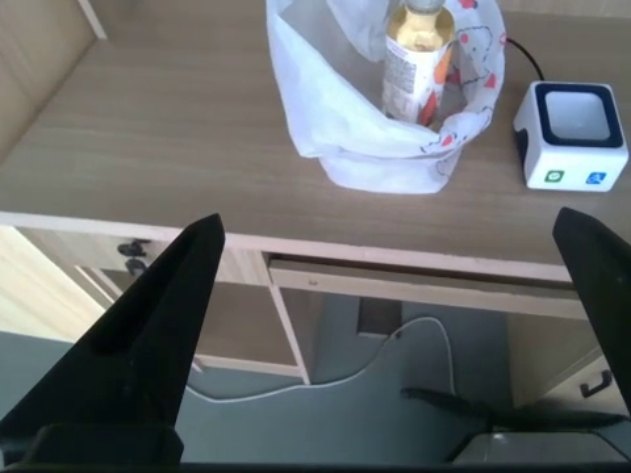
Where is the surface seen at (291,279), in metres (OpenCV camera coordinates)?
(-0.032, 0.057, 0.574)

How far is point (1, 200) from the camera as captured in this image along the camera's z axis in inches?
20.23

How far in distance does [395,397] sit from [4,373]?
1.001 metres

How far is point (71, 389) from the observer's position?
0.076m

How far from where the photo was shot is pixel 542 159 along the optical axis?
446 mm

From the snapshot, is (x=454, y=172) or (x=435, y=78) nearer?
(x=435, y=78)

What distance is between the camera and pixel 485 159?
0.510 m

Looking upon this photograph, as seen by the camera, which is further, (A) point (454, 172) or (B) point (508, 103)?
(B) point (508, 103)

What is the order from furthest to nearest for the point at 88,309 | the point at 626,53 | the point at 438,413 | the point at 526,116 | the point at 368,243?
1. the point at 438,413
2. the point at 88,309
3. the point at 626,53
4. the point at 526,116
5. the point at 368,243

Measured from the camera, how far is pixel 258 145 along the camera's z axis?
542 mm

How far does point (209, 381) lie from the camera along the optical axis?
1.098 meters

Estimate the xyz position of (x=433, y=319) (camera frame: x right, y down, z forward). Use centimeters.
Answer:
(31.1, 22.4, 113.9)

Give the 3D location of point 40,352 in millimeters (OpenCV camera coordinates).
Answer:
(-730, 310, 1201)

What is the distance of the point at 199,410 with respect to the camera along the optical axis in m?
1.061

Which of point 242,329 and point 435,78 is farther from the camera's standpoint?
point 242,329

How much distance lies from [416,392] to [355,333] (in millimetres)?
209

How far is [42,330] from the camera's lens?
105.9 centimetres

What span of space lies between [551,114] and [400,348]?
76.8 centimetres

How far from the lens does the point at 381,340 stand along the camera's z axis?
1116 mm

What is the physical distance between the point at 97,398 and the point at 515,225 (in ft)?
1.492

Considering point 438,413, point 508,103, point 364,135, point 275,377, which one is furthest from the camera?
point 275,377

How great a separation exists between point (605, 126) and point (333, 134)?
0.297 metres

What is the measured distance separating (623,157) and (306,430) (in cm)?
85.8
